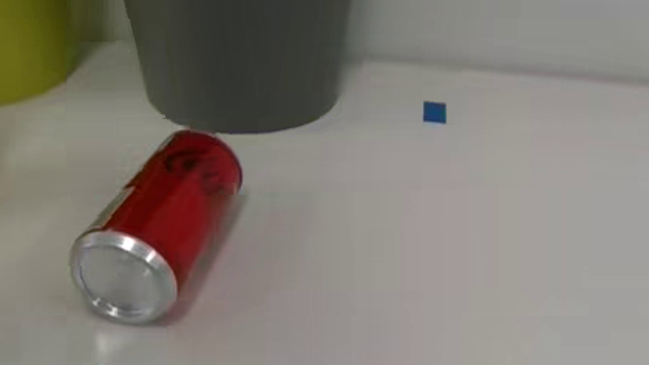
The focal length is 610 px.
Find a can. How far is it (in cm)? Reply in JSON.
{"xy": [138, 255], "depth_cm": 26.2}
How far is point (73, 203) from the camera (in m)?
0.369
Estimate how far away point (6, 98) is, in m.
0.469
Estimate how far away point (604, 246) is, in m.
0.363
